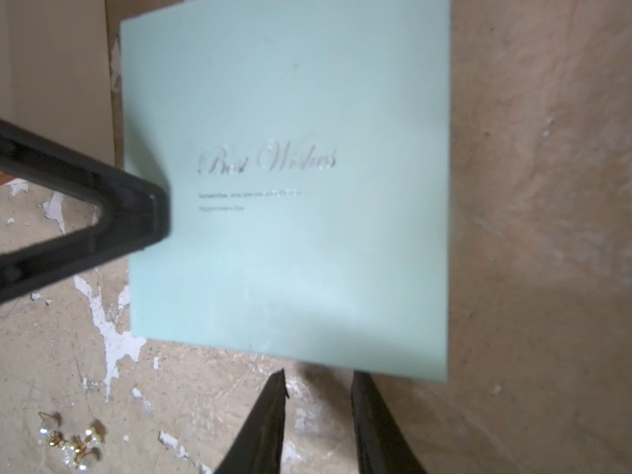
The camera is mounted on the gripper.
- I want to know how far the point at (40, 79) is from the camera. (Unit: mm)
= 104
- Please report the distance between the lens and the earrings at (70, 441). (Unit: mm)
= 150
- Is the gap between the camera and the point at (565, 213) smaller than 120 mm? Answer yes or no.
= Yes
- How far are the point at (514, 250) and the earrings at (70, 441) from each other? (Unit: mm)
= 235
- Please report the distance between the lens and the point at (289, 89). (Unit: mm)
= 72
